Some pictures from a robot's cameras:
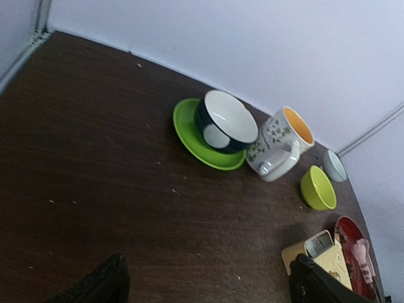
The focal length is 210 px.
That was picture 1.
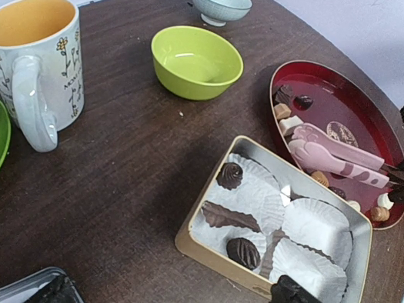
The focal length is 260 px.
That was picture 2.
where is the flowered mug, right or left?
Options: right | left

left

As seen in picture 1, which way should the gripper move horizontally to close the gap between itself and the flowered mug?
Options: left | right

right

